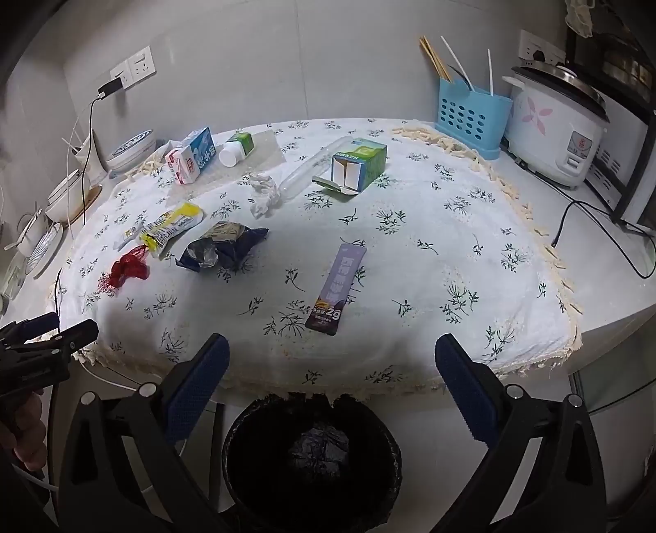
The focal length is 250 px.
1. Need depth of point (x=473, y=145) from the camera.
About 39.8 centimetres
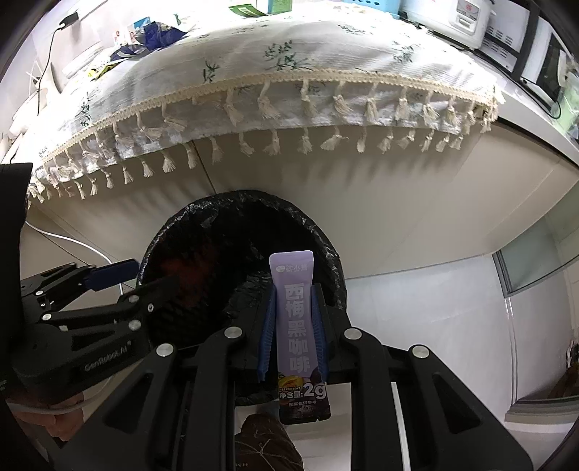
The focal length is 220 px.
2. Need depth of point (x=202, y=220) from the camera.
About 30.2 centimetres
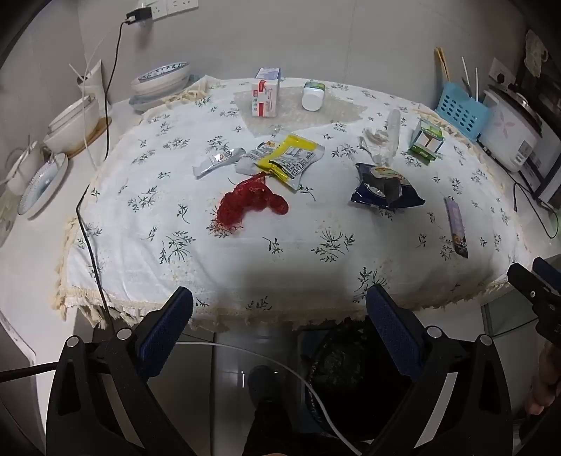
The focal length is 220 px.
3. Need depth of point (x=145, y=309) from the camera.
About 18.3 centimetres
